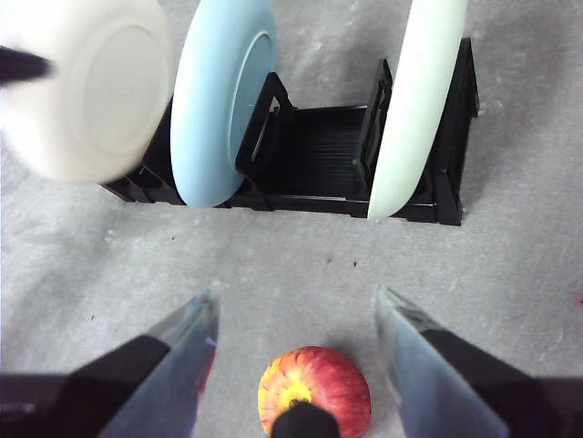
- Could you tell me the side and height adjustment to line the gripper up with the plate at (230,52) (meters)? A rough figure will do.
- left by 0.05 metres, up by 0.08 metres
- Could you tell me the side and height adjustment to line the gripper up with the apple (meters)? A rough figure will do.
- right by 0.01 metres, down by 0.11 metres
- Is the plate at (230,52) still farther away than 0.3 metres along the line the tool tip is pointing? Answer yes or no.
- no
- what is distance of the apple to the camera
[meters] A rough figure will do.
- 0.25 metres
